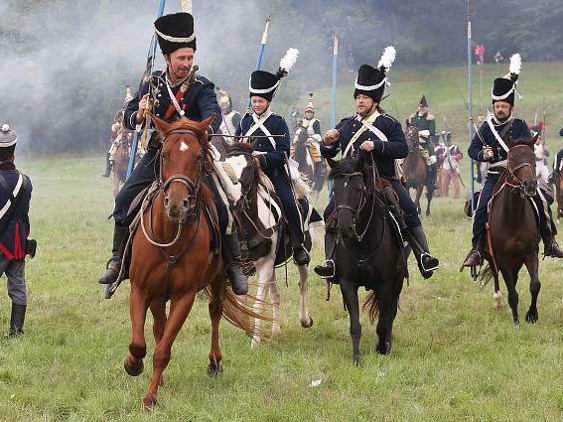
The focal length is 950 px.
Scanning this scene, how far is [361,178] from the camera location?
8350 millimetres

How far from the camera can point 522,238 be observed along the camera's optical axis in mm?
10379

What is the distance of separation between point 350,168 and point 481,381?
2116 millimetres

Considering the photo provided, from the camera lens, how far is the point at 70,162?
43257 mm

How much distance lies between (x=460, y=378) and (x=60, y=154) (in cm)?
3944

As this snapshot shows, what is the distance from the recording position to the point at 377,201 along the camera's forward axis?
28.4 feet

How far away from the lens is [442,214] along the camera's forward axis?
76.5ft

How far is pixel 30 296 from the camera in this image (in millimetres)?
11616

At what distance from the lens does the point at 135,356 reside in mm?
6942

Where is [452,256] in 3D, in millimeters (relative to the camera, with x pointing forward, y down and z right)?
(15219, 730, 2729)

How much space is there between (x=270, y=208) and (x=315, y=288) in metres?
3.47

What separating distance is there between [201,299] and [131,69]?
31694 mm

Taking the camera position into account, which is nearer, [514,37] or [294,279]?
[294,279]

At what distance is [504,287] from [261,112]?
4.93 metres

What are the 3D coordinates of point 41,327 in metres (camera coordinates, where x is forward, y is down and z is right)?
(9.64, 1.19, -2.46)

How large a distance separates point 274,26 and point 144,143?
43935 mm

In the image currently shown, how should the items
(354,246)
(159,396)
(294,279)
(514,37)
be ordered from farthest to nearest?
(514,37) > (294,279) > (354,246) > (159,396)

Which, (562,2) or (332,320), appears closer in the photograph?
(332,320)

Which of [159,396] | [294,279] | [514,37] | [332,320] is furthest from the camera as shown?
[514,37]

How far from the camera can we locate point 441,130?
48.2 meters

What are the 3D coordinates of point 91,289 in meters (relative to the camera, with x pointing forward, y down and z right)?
(12.13, 1.01, -2.44)

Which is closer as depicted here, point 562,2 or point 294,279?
point 294,279

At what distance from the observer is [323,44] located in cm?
5856
